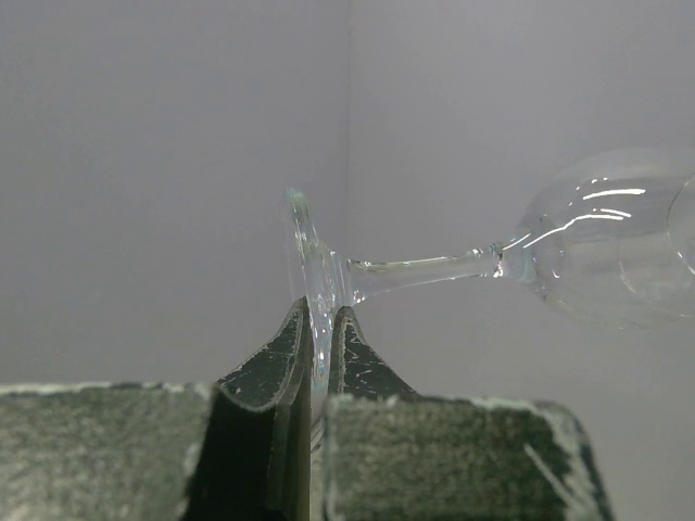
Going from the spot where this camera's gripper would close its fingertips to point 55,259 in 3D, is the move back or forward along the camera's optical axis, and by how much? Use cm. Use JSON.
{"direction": "forward", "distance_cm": 13.4}

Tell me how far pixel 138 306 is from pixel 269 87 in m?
0.234

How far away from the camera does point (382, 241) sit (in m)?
0.596

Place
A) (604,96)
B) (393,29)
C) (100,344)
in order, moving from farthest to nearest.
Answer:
(393,29) > (604,96) > (100,344)

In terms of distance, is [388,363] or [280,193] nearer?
[280,193]

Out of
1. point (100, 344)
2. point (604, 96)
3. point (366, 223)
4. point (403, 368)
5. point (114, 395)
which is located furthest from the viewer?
point (403, 368)

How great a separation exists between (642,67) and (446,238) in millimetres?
258

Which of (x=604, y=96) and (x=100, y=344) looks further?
(x=604, y=96)

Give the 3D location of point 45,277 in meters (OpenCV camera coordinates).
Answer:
(-0.201, 0.009, 0.280)

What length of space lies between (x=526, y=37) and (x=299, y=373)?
0.405 metres

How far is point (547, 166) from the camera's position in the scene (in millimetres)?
423

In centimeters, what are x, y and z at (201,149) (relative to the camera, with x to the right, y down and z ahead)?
(-12.1, -9.6, 35.6)

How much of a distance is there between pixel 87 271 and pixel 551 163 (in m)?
0.421

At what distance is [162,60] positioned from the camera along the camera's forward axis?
30.8 centimetres

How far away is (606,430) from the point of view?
0.493 m

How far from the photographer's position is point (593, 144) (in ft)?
1.283

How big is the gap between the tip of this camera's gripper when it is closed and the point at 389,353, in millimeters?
555

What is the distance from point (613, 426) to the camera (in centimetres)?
48.5

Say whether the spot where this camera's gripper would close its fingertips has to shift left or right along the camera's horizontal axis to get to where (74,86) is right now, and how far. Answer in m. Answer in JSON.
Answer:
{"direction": "left", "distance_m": 0.165}

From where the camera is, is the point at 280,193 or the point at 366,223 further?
the point at 366,223

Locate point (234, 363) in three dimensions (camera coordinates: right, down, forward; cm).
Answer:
(-12.9, 11.5, 49.0)

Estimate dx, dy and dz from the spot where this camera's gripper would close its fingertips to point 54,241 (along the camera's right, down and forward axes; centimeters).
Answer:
(-18.7, -3.2, 13.0)

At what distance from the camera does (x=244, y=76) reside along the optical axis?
1.239 feet

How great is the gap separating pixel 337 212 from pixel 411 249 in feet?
0.366

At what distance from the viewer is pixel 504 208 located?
0.472 metres

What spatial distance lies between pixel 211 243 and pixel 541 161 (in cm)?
33.4

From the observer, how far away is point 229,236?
41.4 cm
